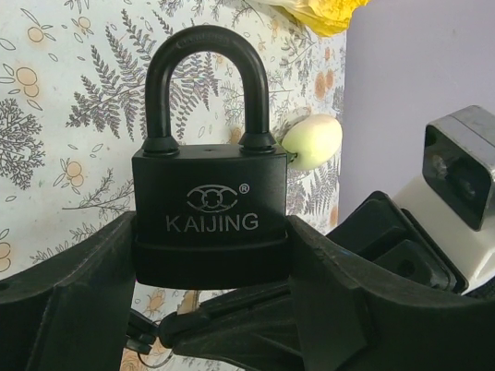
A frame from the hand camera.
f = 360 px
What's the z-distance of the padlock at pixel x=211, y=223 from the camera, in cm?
12.0 centimeters
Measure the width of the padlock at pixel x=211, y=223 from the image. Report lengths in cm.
5.0 centimeters
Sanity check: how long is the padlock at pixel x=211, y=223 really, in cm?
8.7 centimeters
